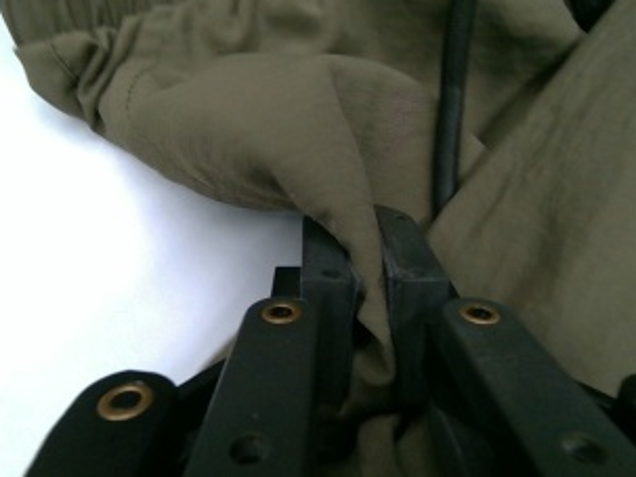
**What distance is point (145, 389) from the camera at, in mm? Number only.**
62

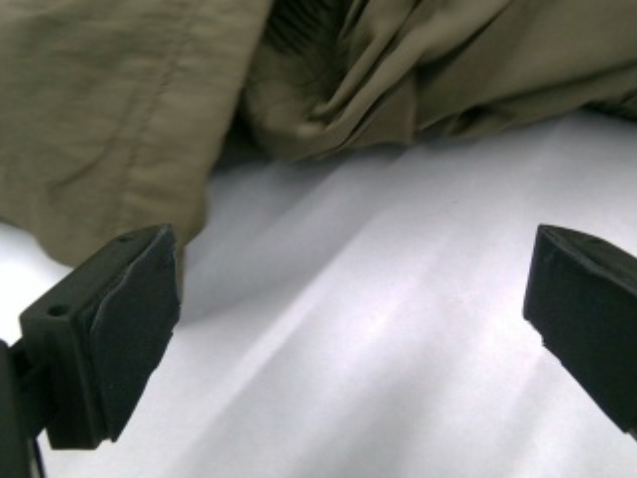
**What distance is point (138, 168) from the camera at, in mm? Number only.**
117

